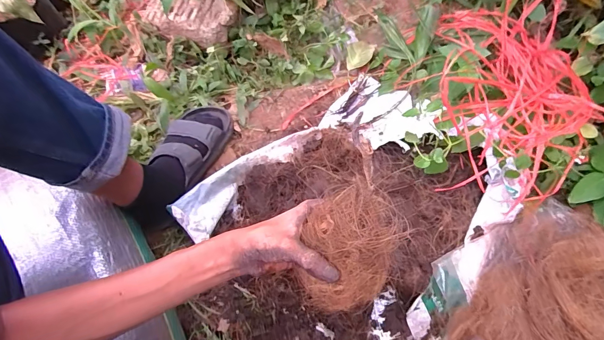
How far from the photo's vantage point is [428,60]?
27.42 inches

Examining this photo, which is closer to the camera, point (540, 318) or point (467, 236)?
point (540, 318)

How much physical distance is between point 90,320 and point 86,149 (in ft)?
0.622

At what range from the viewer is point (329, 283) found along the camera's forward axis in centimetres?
31.2

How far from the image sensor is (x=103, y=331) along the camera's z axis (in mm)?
346

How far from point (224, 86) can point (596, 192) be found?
704 mm

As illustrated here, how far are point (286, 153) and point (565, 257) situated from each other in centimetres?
47.9

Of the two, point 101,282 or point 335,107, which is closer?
point 101,282

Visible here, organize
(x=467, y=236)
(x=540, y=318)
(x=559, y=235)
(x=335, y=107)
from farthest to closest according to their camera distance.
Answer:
(x=335, y=107) → (x=467, y=236) → (x=559, y=235) → (x=540, y=318)

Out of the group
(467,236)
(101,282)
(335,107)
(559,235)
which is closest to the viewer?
(101,282)

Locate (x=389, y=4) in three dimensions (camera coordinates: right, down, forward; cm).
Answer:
(20.8, -39.3, 82.8)

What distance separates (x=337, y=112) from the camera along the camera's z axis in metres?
0.706

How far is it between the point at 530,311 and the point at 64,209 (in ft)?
2.301

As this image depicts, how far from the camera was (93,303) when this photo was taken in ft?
1.120

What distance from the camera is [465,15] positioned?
681 millimetres

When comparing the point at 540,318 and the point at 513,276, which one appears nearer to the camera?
the point at 540,318

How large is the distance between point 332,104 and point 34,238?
54.7cm

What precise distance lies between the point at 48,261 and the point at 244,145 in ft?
1.210

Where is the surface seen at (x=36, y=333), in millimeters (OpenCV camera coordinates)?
(-245, 151, 323)

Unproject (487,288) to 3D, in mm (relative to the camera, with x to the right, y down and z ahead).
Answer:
(299, 191, 560)

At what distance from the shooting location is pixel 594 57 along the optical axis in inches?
26.05

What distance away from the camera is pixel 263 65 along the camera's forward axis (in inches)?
29.92

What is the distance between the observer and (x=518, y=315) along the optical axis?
0.517 metres
